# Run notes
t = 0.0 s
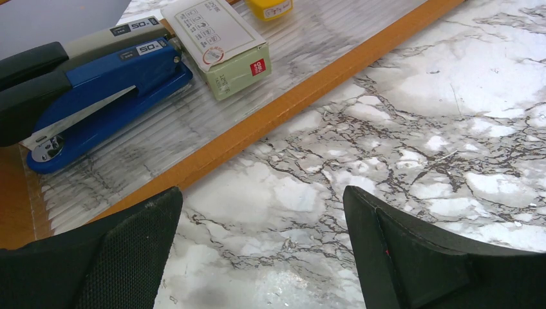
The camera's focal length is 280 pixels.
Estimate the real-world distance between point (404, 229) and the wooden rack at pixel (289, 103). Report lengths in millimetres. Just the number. 154
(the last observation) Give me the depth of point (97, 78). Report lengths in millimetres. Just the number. 211
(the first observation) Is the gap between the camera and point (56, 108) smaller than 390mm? yes
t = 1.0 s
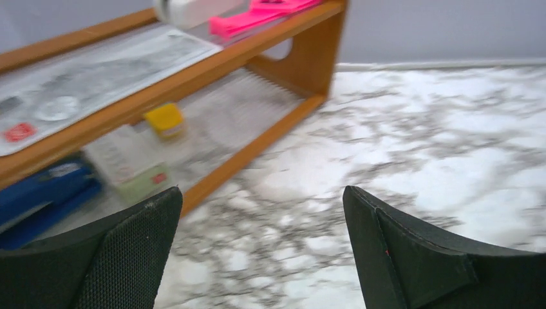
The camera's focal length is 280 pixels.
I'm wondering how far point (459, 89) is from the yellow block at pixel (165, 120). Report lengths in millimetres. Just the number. 509
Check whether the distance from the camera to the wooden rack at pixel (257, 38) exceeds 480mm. no
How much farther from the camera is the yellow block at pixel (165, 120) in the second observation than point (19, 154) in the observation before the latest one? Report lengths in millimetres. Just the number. 145
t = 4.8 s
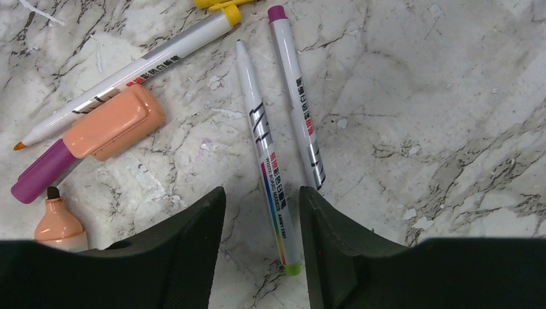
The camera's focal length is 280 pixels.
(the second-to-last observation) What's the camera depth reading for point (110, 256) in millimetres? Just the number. 85
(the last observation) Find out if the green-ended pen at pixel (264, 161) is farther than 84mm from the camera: yes
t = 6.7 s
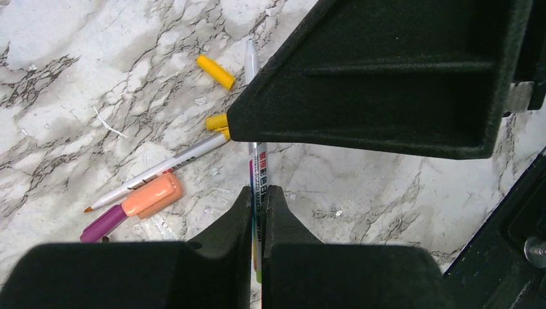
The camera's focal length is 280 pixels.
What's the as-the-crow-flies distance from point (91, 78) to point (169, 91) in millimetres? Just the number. 69
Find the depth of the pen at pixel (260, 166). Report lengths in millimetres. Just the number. 139
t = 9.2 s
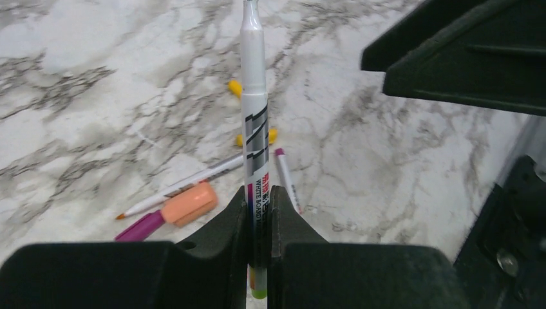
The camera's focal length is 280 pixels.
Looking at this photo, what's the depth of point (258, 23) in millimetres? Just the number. 91
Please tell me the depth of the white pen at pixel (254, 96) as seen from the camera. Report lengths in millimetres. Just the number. 97
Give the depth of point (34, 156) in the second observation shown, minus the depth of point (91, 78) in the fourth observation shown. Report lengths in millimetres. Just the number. -94
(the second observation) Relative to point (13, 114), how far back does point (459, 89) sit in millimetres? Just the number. 334
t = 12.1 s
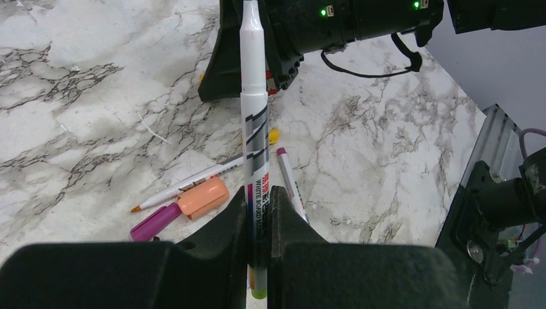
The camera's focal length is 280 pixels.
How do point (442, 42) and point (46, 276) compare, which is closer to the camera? point (46, 276)
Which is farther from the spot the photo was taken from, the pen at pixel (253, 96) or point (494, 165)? point (494, 165)
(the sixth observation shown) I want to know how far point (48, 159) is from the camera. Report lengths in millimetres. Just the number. 206
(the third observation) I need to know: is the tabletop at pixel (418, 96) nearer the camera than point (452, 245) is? no
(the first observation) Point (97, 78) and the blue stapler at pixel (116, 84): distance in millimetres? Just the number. 13
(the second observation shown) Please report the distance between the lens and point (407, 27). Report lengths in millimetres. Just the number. 522
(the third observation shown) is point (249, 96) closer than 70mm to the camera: no
